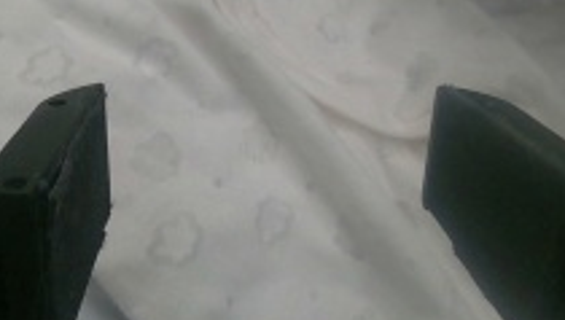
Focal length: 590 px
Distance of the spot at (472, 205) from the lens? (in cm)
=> 9.7 centimeters
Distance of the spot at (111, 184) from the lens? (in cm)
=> 16.9 centimeters
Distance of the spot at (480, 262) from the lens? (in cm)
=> 9.5 centimeters
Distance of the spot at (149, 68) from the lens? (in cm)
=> 19.3 centimeters
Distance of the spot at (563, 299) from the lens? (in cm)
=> 8.1 centimeters
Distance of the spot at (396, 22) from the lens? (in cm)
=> 26.9 centimeters
